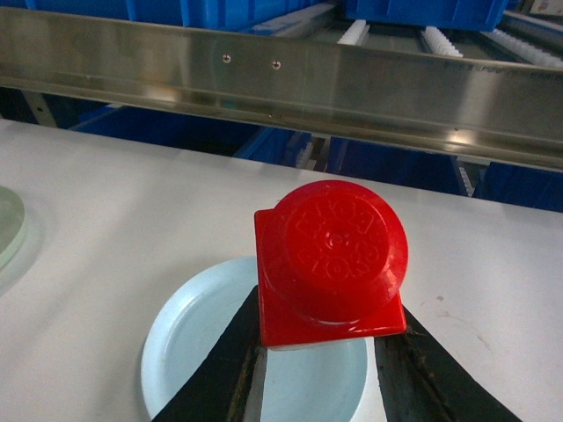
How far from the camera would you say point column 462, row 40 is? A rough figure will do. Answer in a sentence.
Point column 462, row 40 lies at roughly 75 centimeters from the camera.
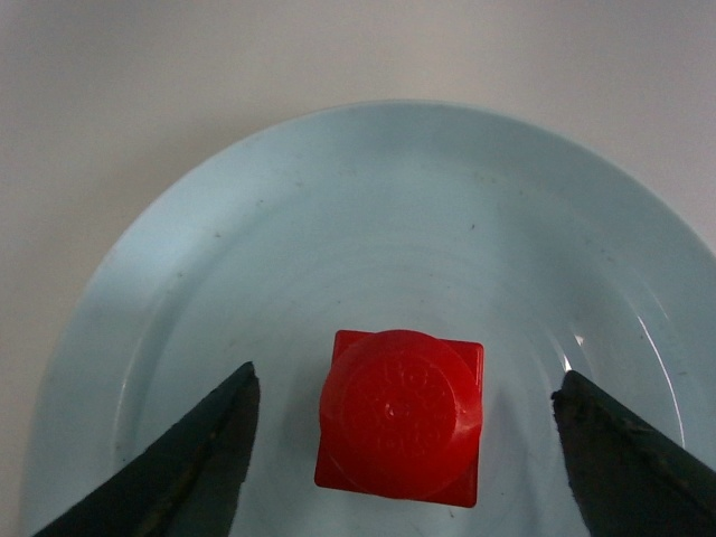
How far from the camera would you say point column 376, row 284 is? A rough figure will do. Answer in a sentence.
Point column 376, row 284 lies at roughly 14 centimeters from the camera.
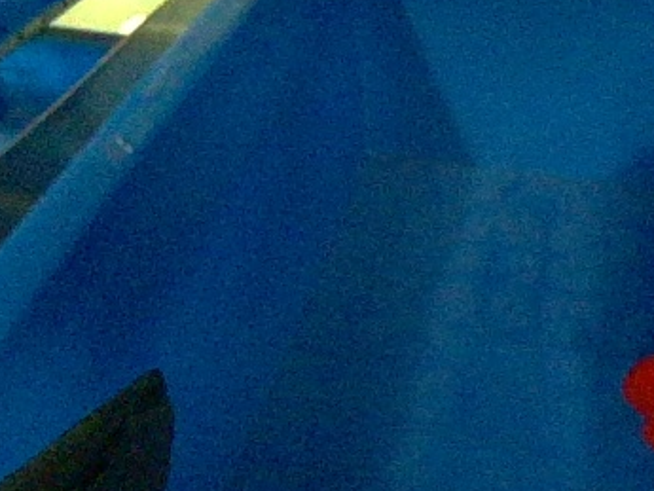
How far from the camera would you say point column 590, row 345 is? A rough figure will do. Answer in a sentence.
Point column 590, row 345 lies at roughly 37 centimeters from the camera.
